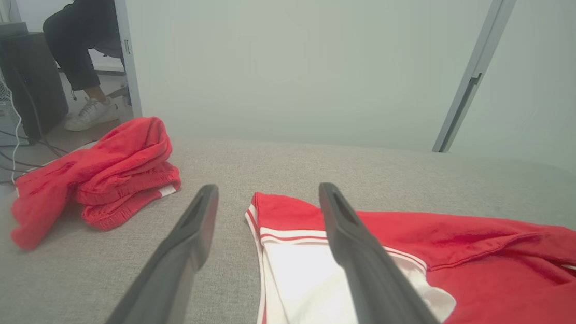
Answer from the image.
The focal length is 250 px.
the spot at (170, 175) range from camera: 30.5 cm.
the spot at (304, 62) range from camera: 73.3 cm.
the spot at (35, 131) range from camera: 110.8 cm.
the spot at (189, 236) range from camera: 7.4 cm.
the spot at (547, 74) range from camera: 78.9 cm.
